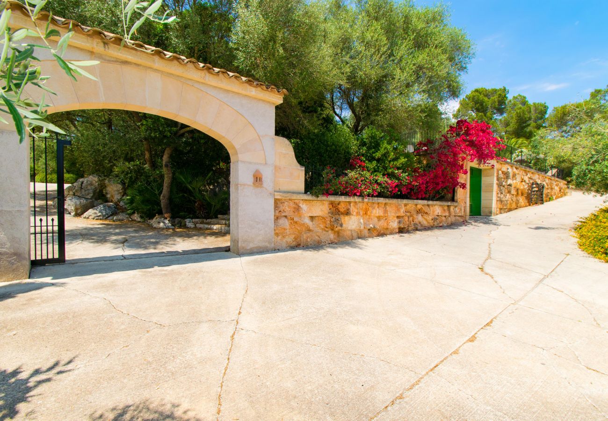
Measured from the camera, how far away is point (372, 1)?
880 centimetres

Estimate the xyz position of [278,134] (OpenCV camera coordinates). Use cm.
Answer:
(-76, -229, 884)

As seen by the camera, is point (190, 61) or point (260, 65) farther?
point (260, 65)

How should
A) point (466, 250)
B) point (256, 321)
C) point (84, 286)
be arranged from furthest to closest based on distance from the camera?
point (466, 250), point (84, 286), point (256, 321)

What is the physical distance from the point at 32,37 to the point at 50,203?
12400mm

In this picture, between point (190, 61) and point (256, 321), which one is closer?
point (256, 321)

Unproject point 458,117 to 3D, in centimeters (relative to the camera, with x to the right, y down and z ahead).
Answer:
(1435, -866, 2739)

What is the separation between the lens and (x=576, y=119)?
9867mm

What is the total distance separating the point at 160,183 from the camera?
10.7 metres

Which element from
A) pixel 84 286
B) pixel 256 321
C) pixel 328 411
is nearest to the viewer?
pixel 328 411

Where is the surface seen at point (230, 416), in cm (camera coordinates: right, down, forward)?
(-42, 118, 169)

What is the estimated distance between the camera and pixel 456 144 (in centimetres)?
892

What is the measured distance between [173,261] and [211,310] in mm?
2335

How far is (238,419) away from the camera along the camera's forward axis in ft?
5.50

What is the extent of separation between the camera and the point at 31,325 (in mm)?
2555

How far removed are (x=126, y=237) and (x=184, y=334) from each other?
235 inches

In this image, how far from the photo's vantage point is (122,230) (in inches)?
338

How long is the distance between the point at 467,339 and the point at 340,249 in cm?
356

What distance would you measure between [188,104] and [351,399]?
4752 mm

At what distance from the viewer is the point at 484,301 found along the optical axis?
3.52 meters

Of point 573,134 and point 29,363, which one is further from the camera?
point 573,134

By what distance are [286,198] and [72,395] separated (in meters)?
4.54

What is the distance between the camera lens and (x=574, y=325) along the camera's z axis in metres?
2.96
